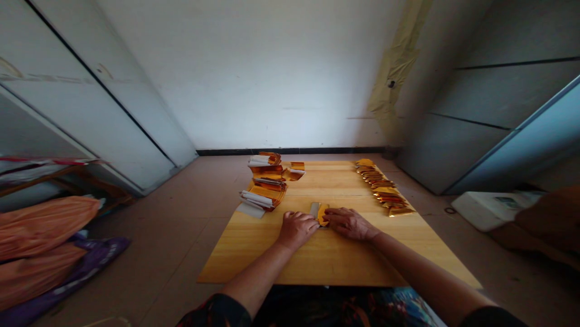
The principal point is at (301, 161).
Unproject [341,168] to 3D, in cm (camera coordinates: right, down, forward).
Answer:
(19.9, 4.4, 70.2)

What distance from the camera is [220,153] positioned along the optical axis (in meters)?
1.914

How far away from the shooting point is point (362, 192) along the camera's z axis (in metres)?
0.547

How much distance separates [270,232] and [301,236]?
112mm

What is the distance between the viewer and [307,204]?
1.643ft

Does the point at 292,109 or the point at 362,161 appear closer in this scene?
the point at 362,161

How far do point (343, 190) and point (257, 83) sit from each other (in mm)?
1450

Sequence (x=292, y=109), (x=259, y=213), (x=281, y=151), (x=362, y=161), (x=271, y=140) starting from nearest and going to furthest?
(x=259, y=213) < (x=362, y=161) < (x=292, y=109) < (x=271, y=140) < (x=281, y=151)

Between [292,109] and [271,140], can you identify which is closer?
[292,109]

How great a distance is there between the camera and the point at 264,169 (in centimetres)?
71.4

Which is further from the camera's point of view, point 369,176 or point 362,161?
point 362,161

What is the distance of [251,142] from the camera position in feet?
5.702

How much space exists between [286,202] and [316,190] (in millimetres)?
133

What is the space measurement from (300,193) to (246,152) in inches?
59.78

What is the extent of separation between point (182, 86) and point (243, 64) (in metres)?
0.594

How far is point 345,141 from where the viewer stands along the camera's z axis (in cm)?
182.2

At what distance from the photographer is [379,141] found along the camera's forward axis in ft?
5.985

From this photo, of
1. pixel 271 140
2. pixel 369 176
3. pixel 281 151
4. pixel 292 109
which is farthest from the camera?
pixel 281 151

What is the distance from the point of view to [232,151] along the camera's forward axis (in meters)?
1.877

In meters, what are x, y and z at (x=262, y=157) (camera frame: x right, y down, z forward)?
(-0.177, -0.023, 0.657)

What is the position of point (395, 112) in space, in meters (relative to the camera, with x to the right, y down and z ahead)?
(0.953, -0.659, 1.442)

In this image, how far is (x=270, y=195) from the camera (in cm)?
51.6

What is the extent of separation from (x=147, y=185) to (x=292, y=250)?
1.713m
